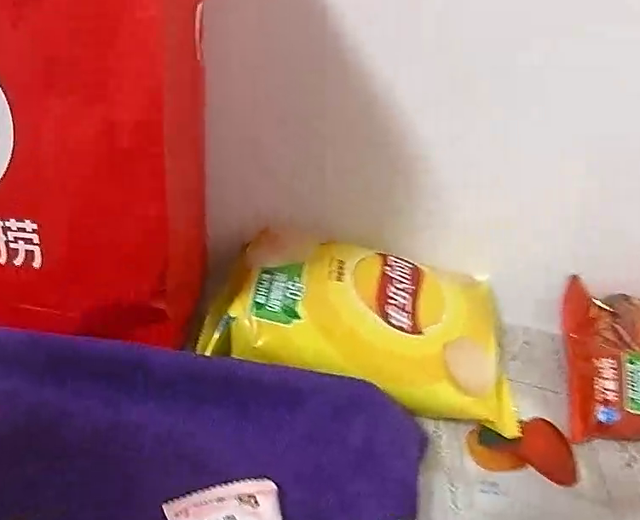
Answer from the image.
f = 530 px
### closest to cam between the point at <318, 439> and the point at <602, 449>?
The point at <318, 439>

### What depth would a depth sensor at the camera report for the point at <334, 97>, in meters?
Around 0.311 m

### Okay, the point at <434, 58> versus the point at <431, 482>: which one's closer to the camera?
The point at <431, 482>

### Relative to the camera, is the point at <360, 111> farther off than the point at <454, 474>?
Yes

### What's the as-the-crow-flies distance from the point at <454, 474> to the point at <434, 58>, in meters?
Around 0.237 m

